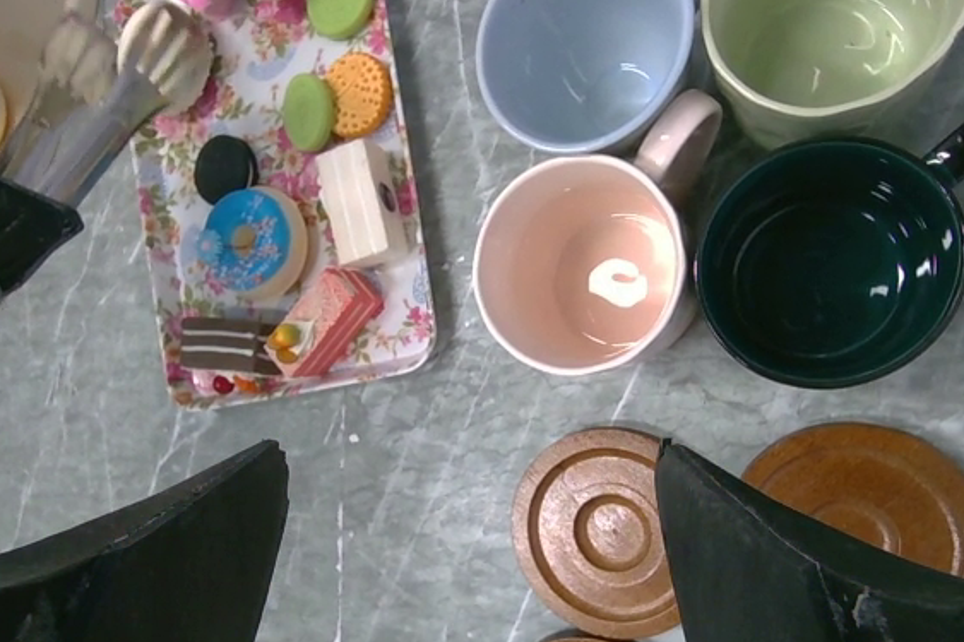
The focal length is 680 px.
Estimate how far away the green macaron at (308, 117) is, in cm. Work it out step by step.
True size ≈ 4.4 cm
Opposite edges: (308, 74), (308, 151)
Size in the image = 151 - 74 = 77 px
Distance = focal length * true size / size in the image = 680 * 4.4 / 77 = 38.9 cm
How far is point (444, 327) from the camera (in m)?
0.391
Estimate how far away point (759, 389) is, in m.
0.325
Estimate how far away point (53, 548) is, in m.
0.087
